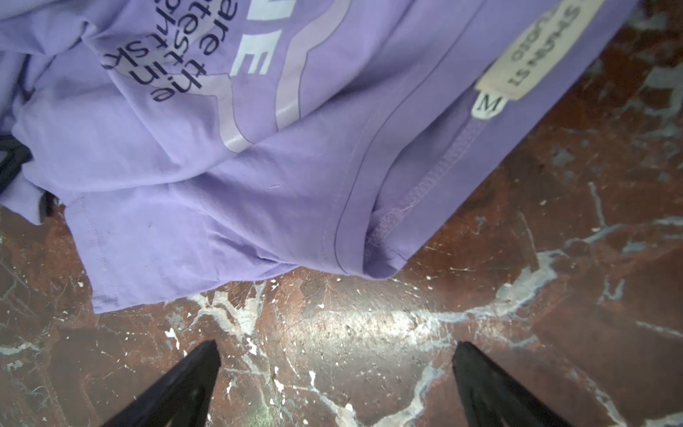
The gripper-frame move from the fingertips to the lavender cloth t-shirt located at (x=247, y=140) is 0.04 m to the left, 0.06 m up and 0.07 m forward.
